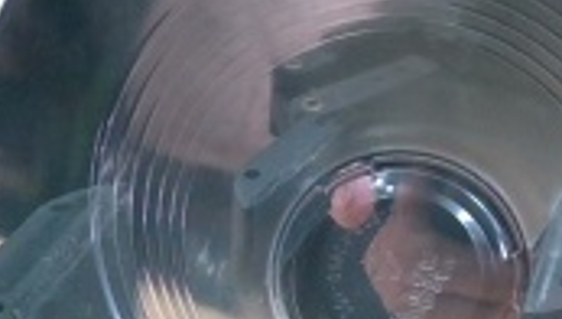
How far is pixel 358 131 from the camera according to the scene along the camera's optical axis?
0.131 m

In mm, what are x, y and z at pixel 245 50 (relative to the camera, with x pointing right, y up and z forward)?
(-6, 20, 131)

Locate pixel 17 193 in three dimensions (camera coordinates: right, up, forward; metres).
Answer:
(-0.039, -0.005, 0.105)

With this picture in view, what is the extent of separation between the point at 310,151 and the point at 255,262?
0.022 metres

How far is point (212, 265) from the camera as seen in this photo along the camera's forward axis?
0.127m

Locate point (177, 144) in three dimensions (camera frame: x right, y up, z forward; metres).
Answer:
(-0.019, 0.002, 0.131)

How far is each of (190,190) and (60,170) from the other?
0.024 meters

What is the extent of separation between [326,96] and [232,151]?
2.0 cm

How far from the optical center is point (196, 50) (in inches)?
5.10

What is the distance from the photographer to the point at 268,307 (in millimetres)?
128

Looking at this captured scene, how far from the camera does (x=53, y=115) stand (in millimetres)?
113

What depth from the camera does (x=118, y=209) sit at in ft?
0.402

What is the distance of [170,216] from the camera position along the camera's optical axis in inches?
5.03

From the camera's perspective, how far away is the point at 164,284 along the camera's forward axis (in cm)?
12.4

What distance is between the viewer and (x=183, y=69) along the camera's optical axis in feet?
0.426

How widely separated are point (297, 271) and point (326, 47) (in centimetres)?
4.1
